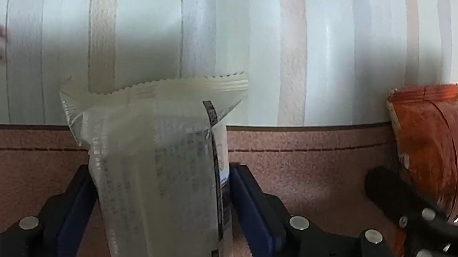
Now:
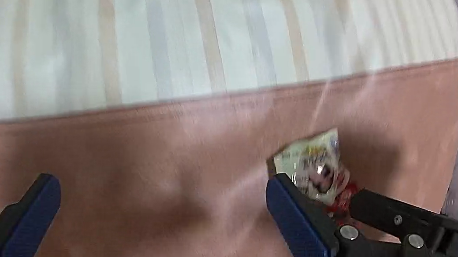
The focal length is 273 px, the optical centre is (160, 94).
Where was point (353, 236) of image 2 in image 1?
on the gripper
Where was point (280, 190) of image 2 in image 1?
on the gripper
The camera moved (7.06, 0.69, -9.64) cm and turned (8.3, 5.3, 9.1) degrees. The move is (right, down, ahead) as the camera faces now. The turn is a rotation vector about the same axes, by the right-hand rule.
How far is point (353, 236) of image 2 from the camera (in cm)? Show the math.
Match in image 1: it moves with the camera, so can't triangulate
Estimated depth ≈ 6.0 cm
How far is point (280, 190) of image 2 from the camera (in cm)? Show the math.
Match in image 1: it moves with the camera, so can't triangulate
Estimated depth ≈ 9.5 cm
